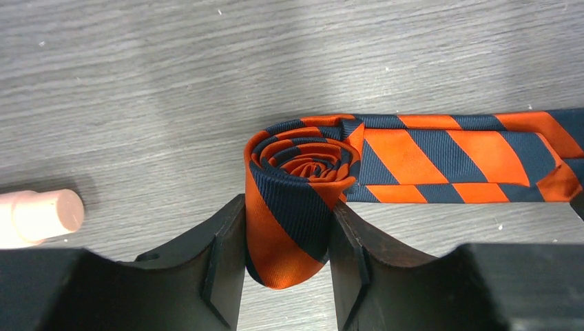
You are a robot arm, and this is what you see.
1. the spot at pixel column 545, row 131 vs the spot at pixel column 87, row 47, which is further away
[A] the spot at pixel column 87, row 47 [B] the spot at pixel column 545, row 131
[B] the spot at pixel column 545, row 131
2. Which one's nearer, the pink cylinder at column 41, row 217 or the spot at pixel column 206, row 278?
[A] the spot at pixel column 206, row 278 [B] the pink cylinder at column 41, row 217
[A] the spot at pixel column 206, row 278
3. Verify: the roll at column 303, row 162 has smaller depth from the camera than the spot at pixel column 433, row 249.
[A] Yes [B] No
[A] Yes
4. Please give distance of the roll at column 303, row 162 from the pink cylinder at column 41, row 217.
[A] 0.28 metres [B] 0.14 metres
[B] 0.14 metres
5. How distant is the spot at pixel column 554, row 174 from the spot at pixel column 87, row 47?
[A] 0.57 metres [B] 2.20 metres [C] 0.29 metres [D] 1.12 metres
[C] 0.29 metres
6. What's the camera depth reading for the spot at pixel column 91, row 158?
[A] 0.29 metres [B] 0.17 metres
[B] 0.17 metres
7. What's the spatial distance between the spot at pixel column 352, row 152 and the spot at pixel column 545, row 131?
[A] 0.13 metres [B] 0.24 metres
[A] 0.13 metres
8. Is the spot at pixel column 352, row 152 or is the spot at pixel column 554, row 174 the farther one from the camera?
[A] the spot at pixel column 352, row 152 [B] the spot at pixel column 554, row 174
[B] the spot at pixel column 554, row 174
